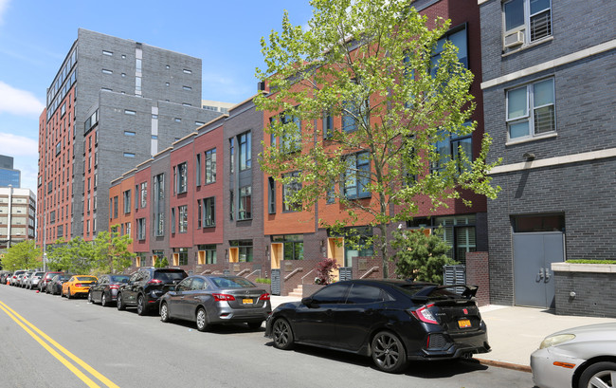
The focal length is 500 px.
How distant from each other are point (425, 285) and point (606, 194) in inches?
292

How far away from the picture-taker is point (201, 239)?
3700 cm

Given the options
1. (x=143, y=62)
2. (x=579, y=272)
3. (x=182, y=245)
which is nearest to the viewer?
(x=579, y=272)

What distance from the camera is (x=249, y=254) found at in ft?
102

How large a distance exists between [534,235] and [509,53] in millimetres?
5794

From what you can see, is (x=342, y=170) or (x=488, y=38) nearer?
(x=342, y=170)

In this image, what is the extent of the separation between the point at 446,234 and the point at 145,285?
11.0 m

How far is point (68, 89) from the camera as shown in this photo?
77.2m

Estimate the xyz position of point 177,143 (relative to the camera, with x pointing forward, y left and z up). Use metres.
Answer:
(43.16, 11.35, 4.38)

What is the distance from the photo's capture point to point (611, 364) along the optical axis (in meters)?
5.57

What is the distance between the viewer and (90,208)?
65875 millimetres

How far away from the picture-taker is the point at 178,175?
1668 inches

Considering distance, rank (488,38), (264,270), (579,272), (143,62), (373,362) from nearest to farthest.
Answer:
(373,362)
(579,272)
(488,38)
(264,270)
(143,62)

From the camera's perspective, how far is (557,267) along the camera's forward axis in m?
13.2

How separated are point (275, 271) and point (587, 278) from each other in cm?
1430

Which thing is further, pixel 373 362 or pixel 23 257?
pixel 23 257

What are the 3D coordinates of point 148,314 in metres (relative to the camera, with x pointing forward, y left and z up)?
(17.94, 5.78, -4.36)

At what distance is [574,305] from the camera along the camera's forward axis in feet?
42.1

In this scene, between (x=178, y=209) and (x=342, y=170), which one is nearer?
(x=342, y=170)

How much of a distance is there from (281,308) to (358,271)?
9614 millimetres

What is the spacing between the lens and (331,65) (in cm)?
1420

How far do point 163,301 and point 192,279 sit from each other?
5.97 ft

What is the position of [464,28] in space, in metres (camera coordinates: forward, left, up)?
(18.03, -5.71, 6.00)
